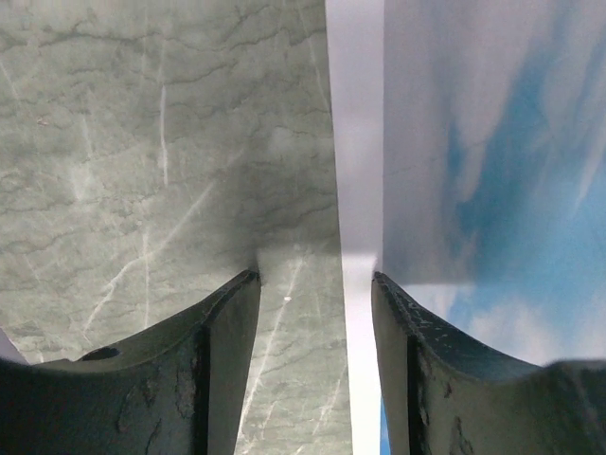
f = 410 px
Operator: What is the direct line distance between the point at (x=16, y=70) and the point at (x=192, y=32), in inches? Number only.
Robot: 2.0
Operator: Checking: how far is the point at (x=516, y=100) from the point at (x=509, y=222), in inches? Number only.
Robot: 1.6
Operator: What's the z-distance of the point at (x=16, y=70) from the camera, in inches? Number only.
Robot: 4.6
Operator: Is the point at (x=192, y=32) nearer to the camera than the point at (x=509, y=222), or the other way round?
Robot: point at (x=192, y=32)
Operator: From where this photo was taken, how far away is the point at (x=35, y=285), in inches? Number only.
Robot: 6.5
